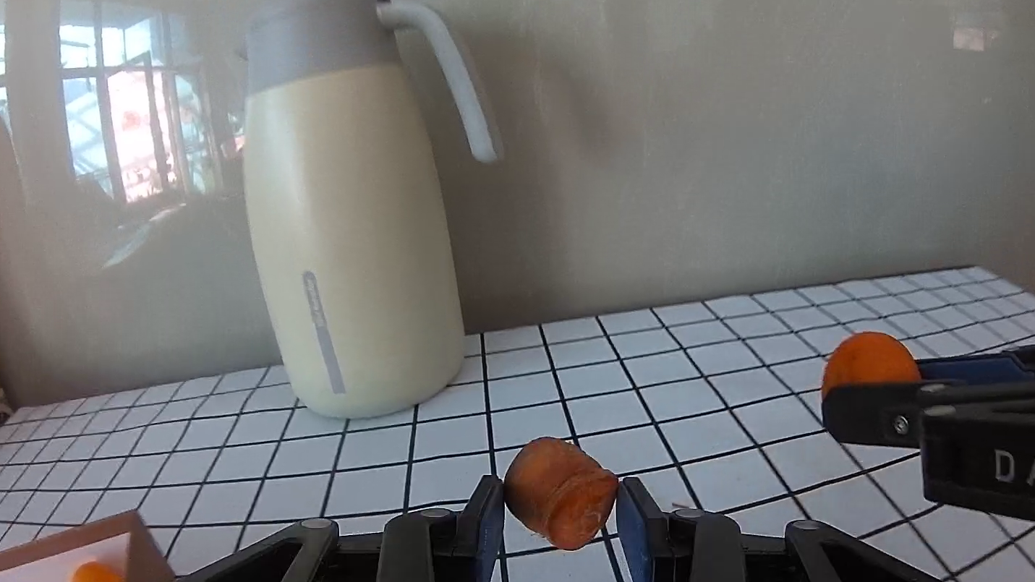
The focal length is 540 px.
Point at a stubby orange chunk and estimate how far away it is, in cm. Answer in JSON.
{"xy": [560, 501], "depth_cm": 14.0}
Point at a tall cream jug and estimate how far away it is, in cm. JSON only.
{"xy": [353, 223], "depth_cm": 28.9}
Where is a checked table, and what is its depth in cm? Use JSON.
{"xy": [743, 367], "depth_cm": 36.1}
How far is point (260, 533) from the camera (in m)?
0.248
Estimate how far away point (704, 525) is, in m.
0.097
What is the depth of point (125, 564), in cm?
16.2
